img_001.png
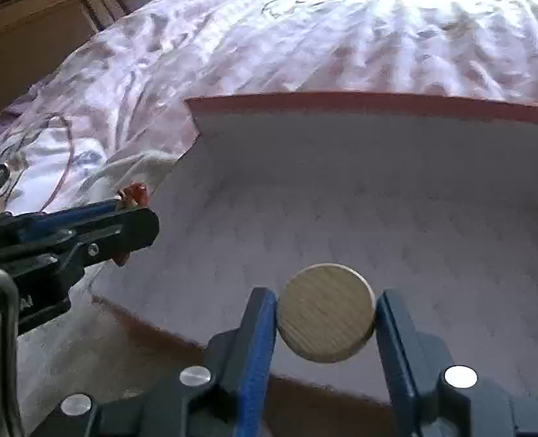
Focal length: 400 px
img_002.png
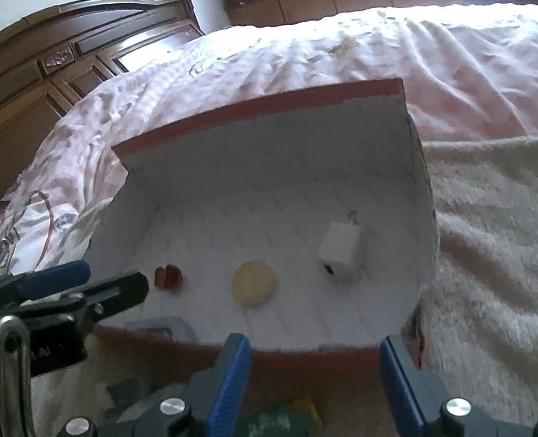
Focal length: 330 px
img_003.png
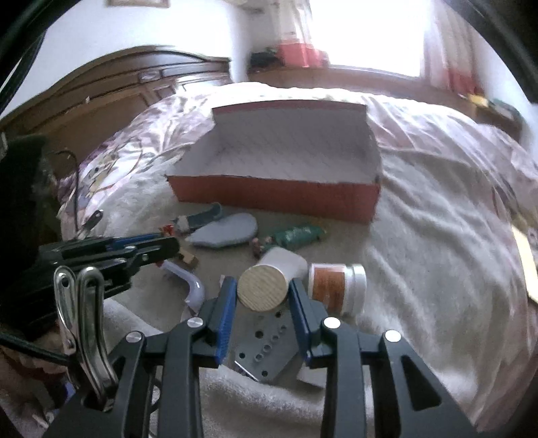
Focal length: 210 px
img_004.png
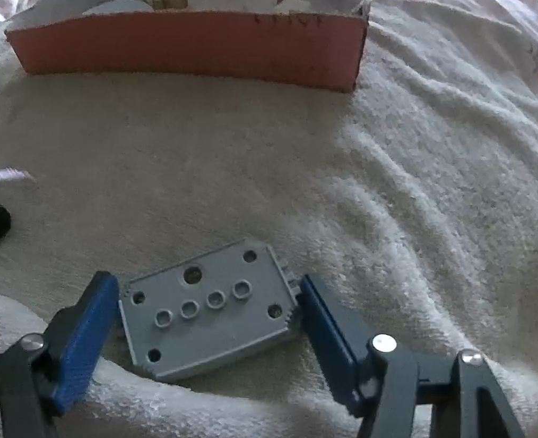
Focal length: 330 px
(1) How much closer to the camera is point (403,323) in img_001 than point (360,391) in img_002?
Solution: 62 millimetres
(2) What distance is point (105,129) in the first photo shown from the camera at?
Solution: about 593 millimetres
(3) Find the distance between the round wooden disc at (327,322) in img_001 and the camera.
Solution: about 114 millimetres
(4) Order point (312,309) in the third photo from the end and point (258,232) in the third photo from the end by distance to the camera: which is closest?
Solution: point (312,309) in the third photo from the end
